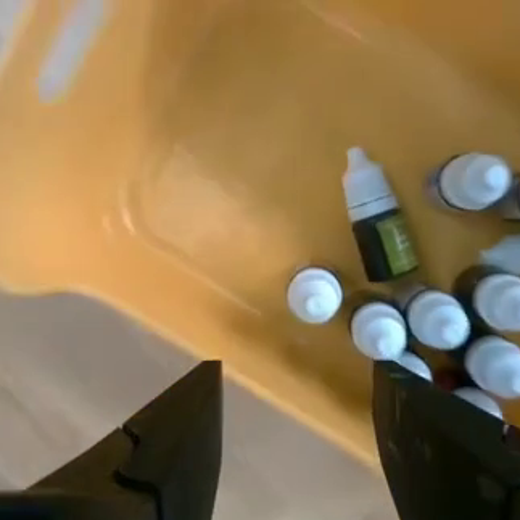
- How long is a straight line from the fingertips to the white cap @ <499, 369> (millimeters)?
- 89 mm
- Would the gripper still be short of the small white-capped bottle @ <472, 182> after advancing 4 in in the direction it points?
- no
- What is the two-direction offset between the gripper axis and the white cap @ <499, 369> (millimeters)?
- right 68 mm, down 26 mm
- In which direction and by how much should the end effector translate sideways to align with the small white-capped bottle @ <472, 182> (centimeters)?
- right 5.6 cm
